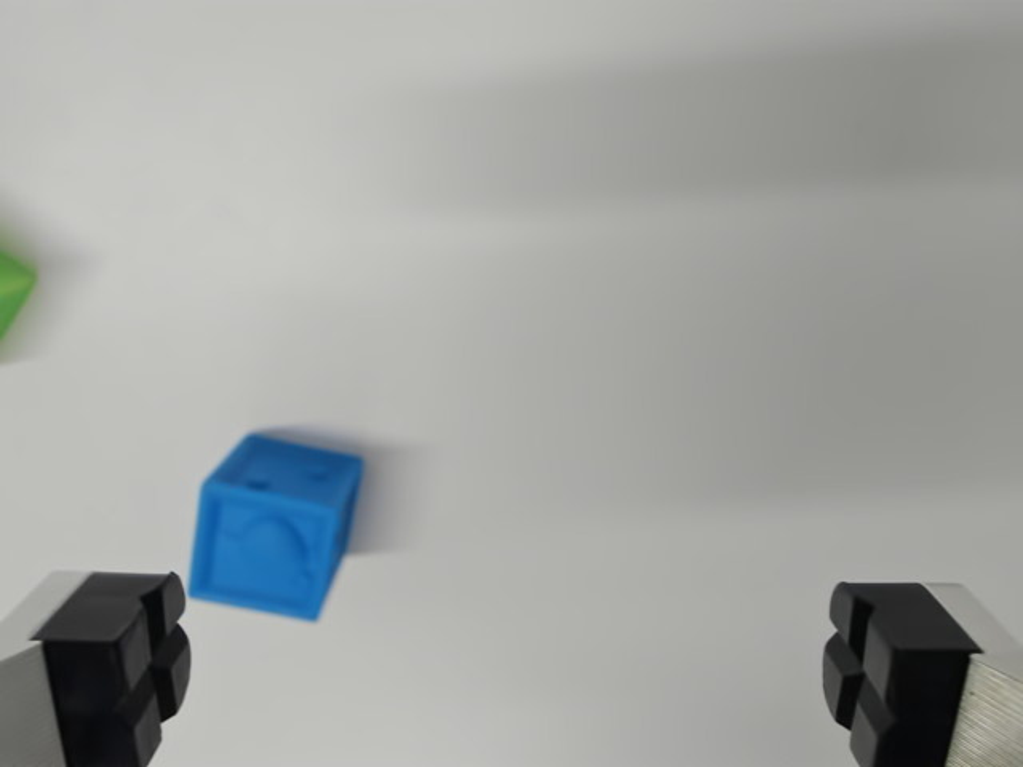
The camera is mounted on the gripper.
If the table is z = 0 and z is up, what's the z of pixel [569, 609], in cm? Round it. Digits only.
0
